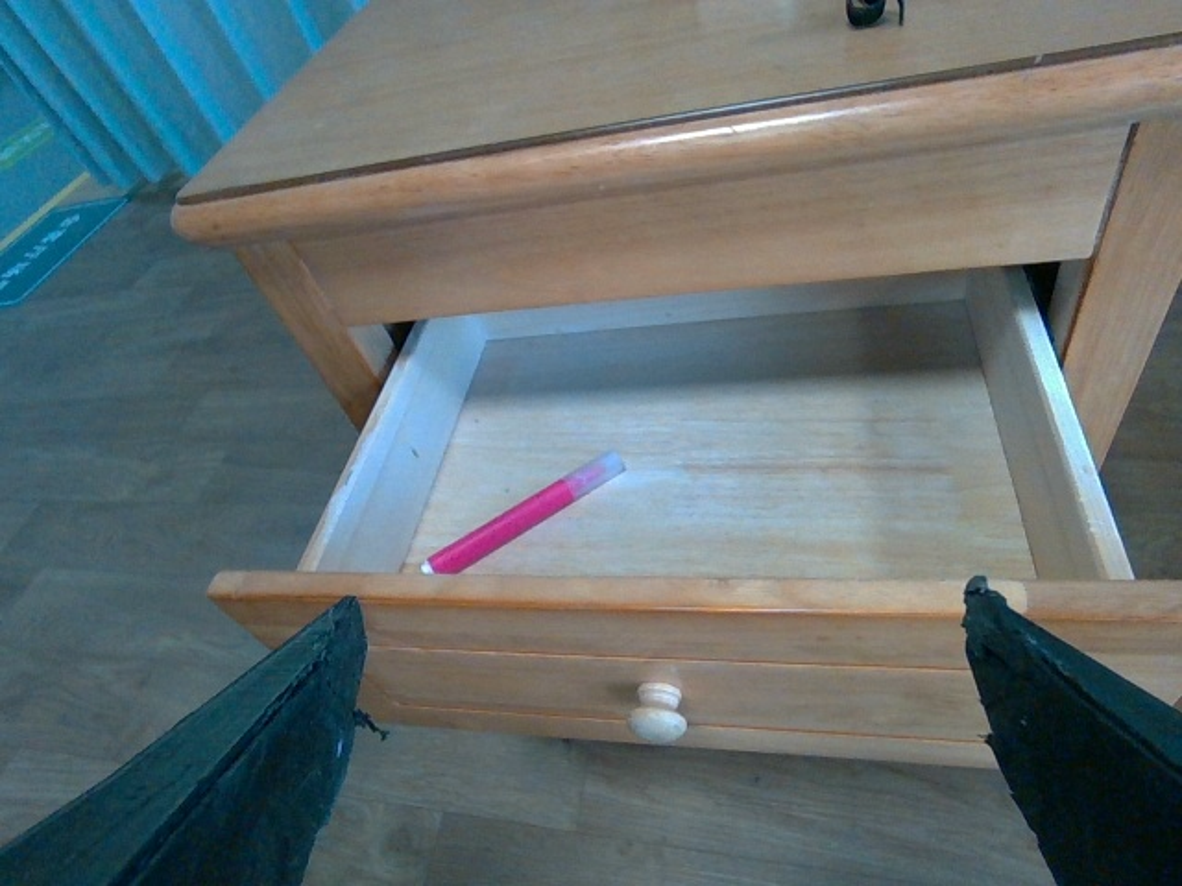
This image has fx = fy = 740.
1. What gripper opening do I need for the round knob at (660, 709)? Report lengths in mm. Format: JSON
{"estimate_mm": 20}
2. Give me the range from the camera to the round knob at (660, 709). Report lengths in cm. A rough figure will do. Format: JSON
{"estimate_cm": 29}
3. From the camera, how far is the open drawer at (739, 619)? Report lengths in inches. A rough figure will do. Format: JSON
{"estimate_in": 10}
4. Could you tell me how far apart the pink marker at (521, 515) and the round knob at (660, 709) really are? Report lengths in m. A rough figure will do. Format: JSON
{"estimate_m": 0.16}
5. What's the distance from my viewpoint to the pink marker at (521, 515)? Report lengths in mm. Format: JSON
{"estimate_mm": 421}
